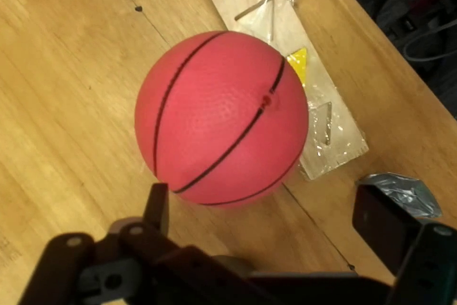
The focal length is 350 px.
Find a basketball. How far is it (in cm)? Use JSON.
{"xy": [222, 108], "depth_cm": 18.9}
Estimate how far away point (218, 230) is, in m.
0.313
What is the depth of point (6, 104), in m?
0.321
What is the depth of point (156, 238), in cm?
11.0
